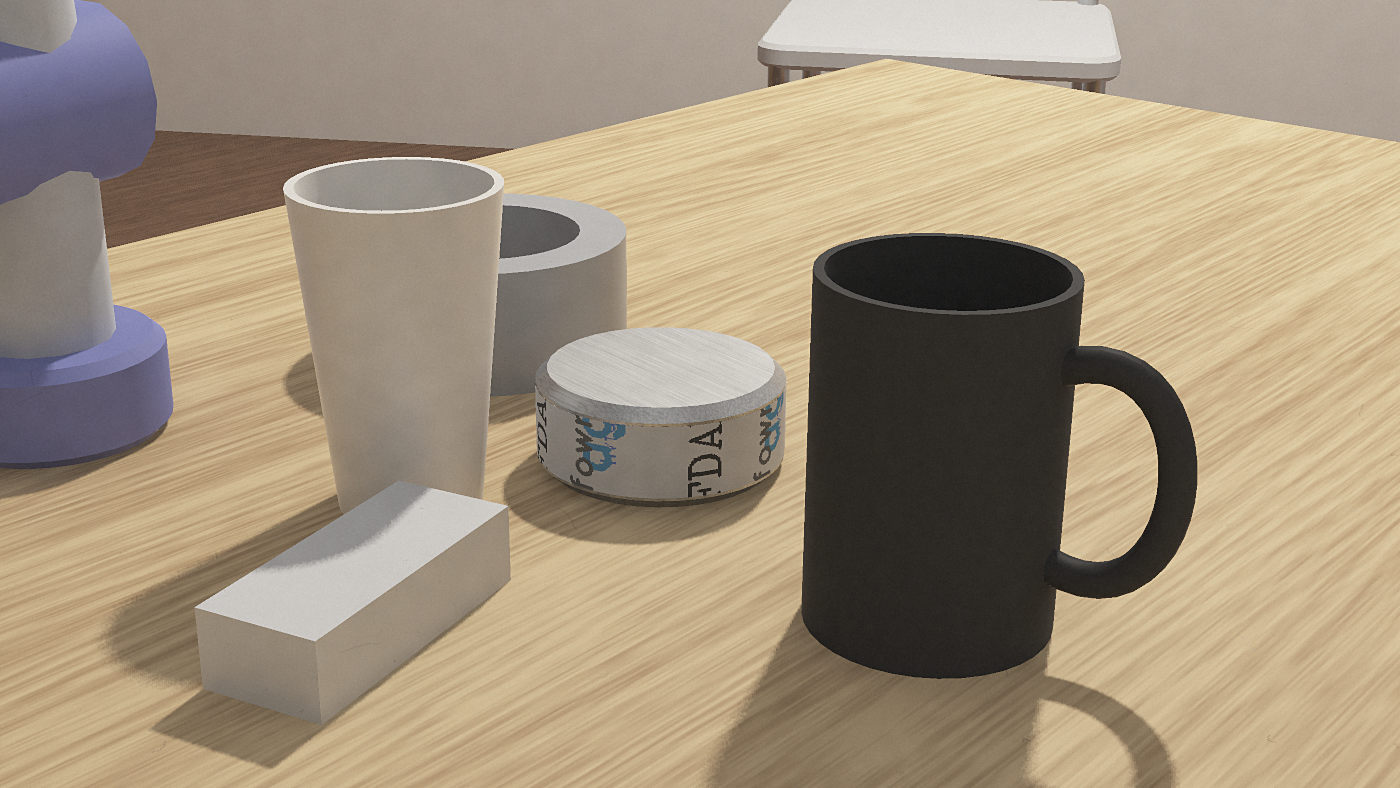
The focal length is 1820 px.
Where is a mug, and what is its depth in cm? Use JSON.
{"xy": [960, 453], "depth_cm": 46.7}
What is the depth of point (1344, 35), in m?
3.268
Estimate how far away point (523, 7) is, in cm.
350.5
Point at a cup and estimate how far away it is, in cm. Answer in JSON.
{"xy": [400, 316], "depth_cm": 54.0}
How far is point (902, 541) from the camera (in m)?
0.478
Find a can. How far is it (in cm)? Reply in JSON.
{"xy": [660, 416], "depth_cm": 57.7}
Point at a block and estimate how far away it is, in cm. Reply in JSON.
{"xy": [352, 600], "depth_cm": 47.8}
